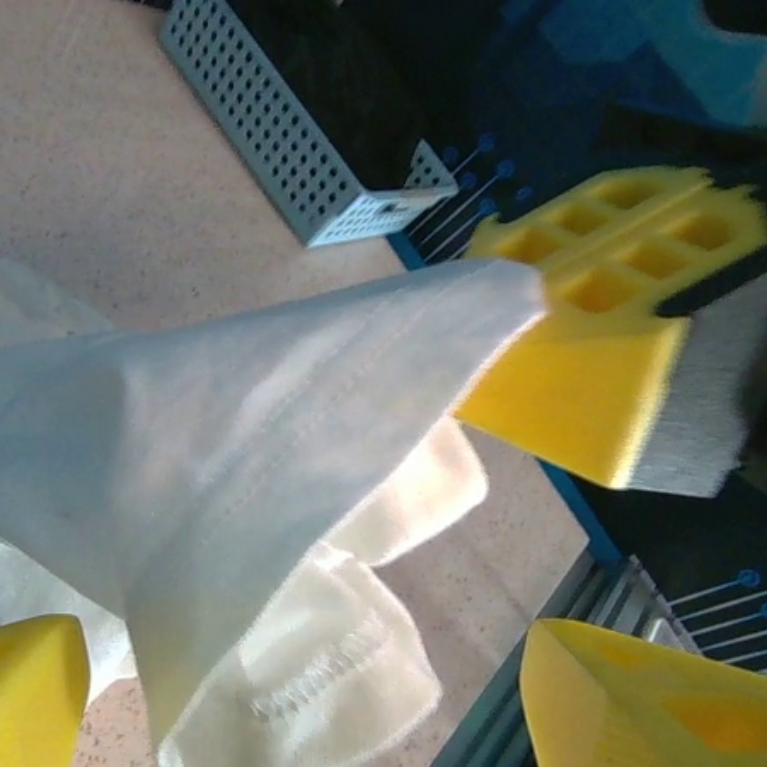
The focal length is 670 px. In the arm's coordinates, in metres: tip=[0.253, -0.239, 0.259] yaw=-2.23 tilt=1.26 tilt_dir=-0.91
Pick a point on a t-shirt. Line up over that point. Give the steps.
T-shirt: pixel (178, 411)
Spot straight below the gripper: (262, 671)
Error right in the picture ≈ -0.024 m
Error up in the picture ≈ 0.031 m
Picture right, in the arm's axes = (cos(yaw), sin(yaw)) = (cos(-2.23), sin(-2.23)) = (-0.612, -0.790)
Picture up, in the arm's axes = (-sin(yaw), cos(yaw)) = (0.790, -0.612)
Move = error right · picture right + error up · picture up = -0.024 · (-0.612, -0.790) + 0.031 · (0.790, -0.612) = (0.039, 0.000) m
Target = tip + move = (0.253, -0.239) + (0.039, 0.000) = (0.292, -0.239) m
Length of the move = √(0.039² + 0.000²) = 0.039 m
Lined up already (within 0.02 m)? 0.039 ≥ 0.02, so no
